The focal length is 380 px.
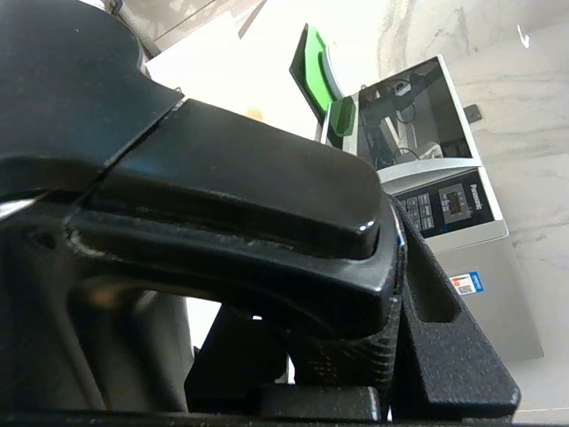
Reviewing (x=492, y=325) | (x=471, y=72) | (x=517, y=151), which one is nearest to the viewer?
(x=492, y=325)

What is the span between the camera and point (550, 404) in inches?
22.25

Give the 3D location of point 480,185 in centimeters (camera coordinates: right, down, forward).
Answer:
(24.0, -3.4, 45.6)

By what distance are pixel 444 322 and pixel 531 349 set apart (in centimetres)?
62.3

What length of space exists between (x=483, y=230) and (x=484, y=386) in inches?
15.95

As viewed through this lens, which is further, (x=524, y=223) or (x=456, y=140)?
(x=524, y=223)

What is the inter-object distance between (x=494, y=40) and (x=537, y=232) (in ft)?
2.977

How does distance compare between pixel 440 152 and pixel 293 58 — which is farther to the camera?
pixel 293 58

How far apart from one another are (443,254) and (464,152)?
5.94 inches

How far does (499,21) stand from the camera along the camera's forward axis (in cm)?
129.5

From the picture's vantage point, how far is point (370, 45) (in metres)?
1.440

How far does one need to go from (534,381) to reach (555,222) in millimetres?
336

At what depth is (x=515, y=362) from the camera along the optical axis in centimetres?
62.5

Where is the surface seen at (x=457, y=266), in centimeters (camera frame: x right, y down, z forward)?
(21.2, 6.6, 46.1)

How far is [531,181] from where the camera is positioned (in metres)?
0.854

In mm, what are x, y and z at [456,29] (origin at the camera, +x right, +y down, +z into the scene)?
(615, -659, 1343)

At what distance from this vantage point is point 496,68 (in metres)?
1.234

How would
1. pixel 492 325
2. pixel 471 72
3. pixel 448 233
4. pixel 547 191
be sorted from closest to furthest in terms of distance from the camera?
pixel 448 233, pixel 492 325, pixel 547 191, pixel 471 72

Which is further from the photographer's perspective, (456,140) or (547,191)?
(547,191)

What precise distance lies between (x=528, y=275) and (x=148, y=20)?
1.421 metres

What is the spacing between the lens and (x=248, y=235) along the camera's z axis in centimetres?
5.9

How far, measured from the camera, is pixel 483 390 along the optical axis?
0.062m

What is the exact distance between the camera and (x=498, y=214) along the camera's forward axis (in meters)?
0.417
